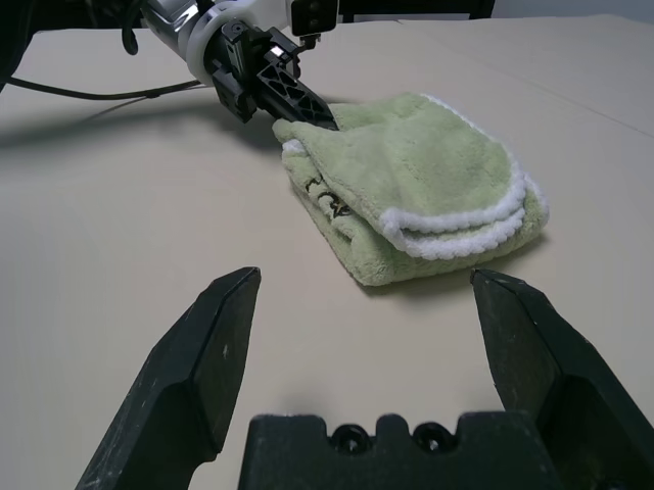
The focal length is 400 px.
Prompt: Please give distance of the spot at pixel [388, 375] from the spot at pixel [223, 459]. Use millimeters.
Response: 72 mm

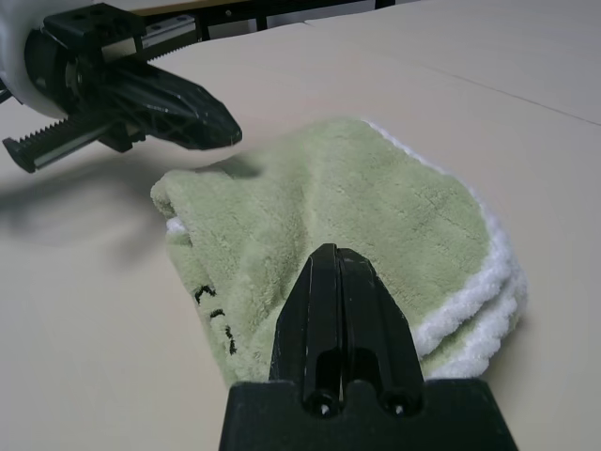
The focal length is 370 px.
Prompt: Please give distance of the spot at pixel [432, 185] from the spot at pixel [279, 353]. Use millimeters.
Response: 105 mm

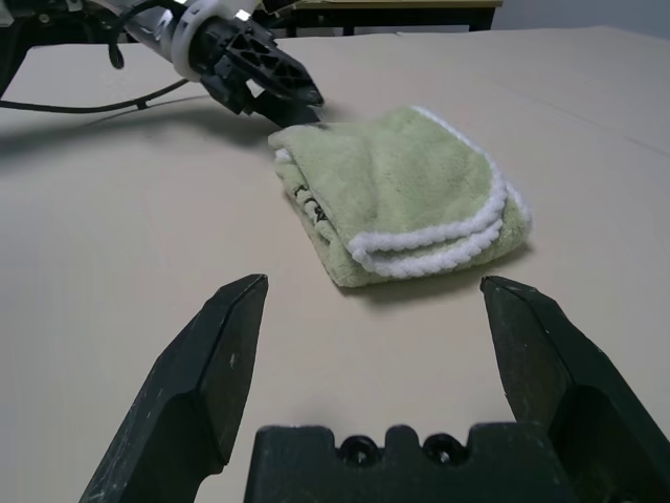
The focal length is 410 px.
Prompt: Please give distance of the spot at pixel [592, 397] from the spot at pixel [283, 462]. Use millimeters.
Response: 57 mm

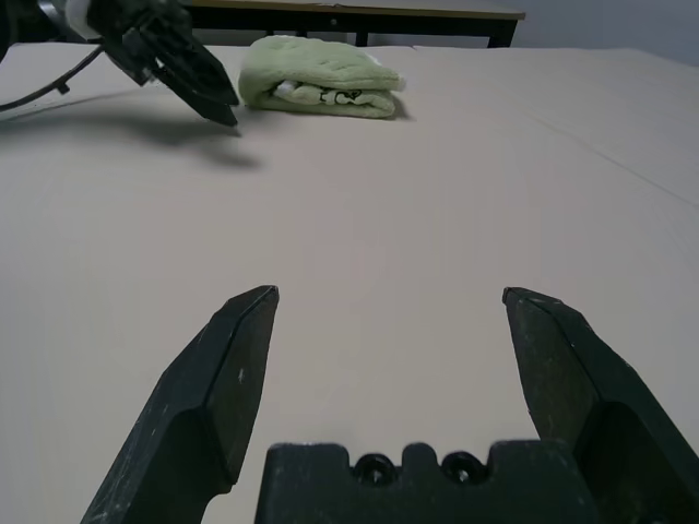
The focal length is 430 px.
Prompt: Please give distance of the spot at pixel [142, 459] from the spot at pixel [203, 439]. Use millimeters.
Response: 14 mm

